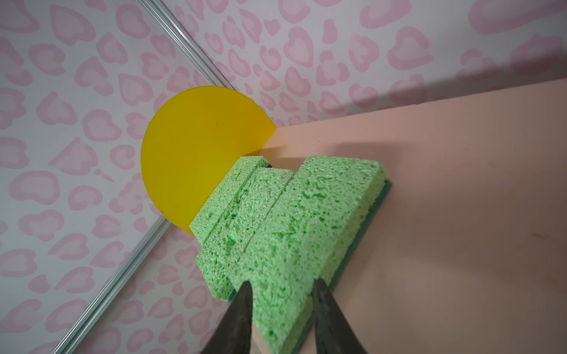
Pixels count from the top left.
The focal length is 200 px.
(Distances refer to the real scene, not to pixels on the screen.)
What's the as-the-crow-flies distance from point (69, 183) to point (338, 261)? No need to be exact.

0.61 metres

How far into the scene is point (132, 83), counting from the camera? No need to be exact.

0.50 metres

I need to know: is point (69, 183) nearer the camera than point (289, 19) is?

no

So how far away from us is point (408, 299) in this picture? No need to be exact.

0.09 metres

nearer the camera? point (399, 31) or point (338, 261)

point (338, 261)

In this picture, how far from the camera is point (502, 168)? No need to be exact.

0.10 metres

